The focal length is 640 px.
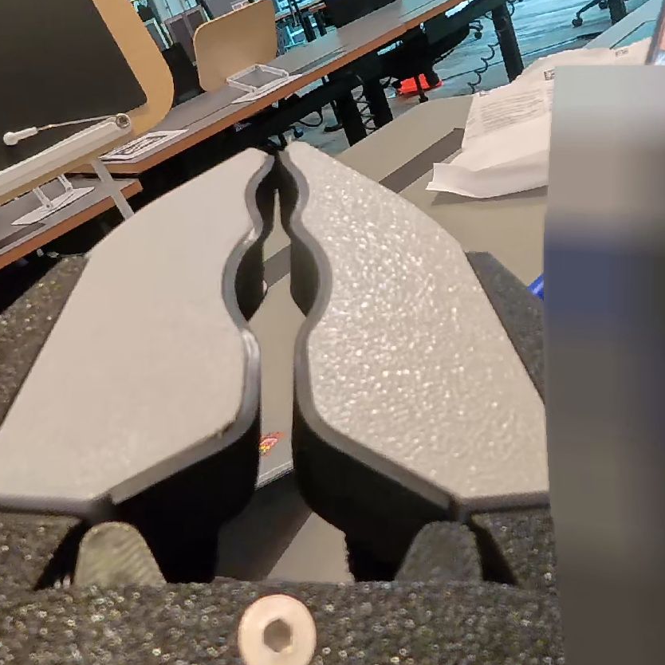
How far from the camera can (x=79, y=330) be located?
82 millimetres

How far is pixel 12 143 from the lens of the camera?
470 mm

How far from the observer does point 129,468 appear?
0.227 feet

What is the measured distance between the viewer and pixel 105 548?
0.206ft

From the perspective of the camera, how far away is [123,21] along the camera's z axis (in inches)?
20.52

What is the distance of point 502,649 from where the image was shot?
0.056 meters

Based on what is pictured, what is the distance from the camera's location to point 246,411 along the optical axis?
75 millimetres
